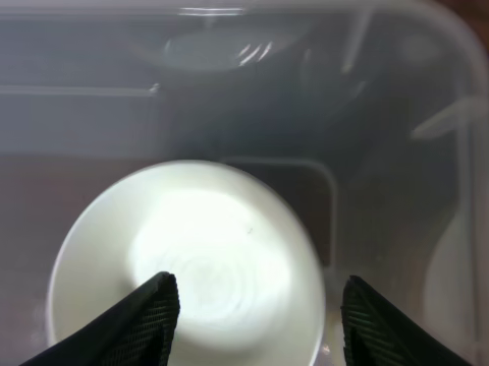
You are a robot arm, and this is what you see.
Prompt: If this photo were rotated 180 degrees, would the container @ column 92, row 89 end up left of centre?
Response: no

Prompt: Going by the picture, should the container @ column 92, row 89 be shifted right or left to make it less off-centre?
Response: right

